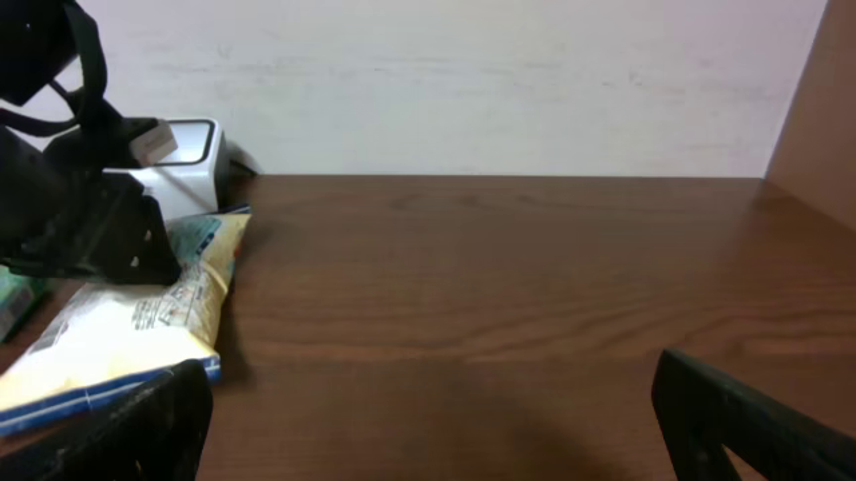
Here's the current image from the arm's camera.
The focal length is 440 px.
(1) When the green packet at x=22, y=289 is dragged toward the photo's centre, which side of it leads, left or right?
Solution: right
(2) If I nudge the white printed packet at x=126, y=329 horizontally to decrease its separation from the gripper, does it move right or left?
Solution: right
